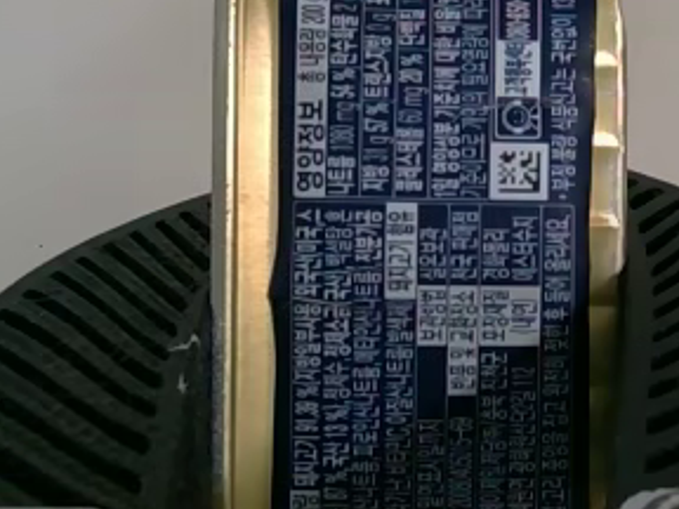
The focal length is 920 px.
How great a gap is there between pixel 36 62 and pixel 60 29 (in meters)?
0.017

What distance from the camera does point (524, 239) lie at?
0.105 metres

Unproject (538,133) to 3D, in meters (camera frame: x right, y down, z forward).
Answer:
(0.023, -0.014, 0.105)

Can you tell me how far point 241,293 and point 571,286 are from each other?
0.124 ft

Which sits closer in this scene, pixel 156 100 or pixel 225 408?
pixel 225 408

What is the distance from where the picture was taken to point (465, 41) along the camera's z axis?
10.5cm

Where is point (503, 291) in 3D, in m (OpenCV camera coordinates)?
(0.019, 0.004, 0.106)

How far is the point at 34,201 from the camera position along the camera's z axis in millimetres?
382

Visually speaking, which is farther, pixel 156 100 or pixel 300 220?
pixel 156 100

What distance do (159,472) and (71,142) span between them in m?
0.320

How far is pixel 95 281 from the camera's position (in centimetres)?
11.3

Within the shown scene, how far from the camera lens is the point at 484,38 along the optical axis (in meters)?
0.105

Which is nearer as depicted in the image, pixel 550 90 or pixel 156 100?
pixel 550 90

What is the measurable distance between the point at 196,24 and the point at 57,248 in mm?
105

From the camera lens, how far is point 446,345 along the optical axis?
106 millimetres

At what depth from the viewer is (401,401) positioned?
107 mm

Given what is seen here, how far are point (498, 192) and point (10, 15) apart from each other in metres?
0.355

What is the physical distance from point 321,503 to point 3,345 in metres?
0.038

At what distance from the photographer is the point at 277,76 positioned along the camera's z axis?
0.106 metres

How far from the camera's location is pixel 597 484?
0.348ft

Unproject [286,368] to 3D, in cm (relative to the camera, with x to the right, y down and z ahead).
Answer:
(-0.6, 1.3, 10.8)
